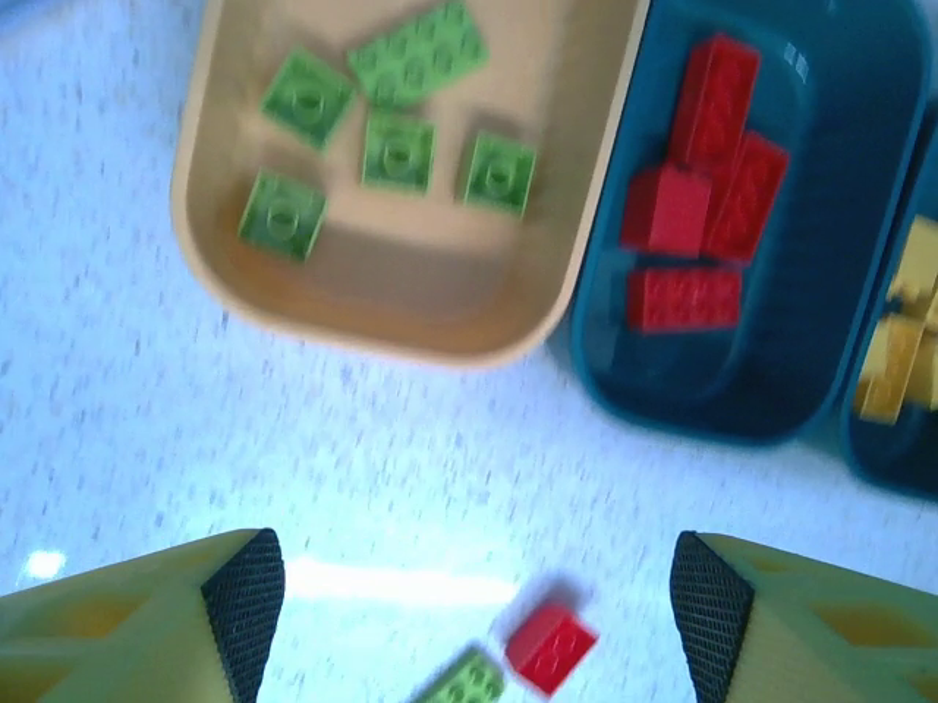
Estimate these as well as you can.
[INFO] required end effector move to reach the lower-centre green brick near column 399, row 142: 37 millimeters left; 39 millimeters up; 209 millimeters forward.
[INFO] required end effector move to reach the red lego near column 545, row 651: 41 millimeters right; 233 millimeters down; 148 millimeters forward.
